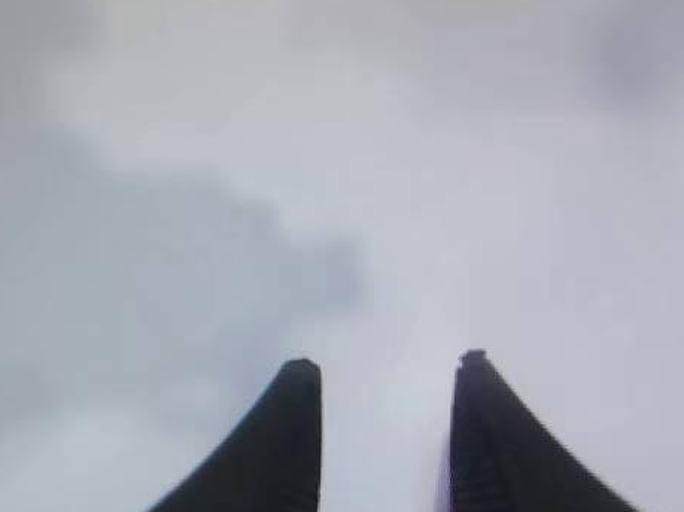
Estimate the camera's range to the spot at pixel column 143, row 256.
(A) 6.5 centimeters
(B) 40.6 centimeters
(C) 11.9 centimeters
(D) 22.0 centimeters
(D)
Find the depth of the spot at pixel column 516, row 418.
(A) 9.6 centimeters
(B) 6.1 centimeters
(A)
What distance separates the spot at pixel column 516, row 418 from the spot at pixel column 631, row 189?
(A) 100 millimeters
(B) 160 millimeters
(B)
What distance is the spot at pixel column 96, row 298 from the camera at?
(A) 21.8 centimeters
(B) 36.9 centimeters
(A)
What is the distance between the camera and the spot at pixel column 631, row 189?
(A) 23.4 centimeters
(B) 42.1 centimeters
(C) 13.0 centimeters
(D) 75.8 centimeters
(A)
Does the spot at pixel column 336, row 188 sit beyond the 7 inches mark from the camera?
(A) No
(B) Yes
(B)
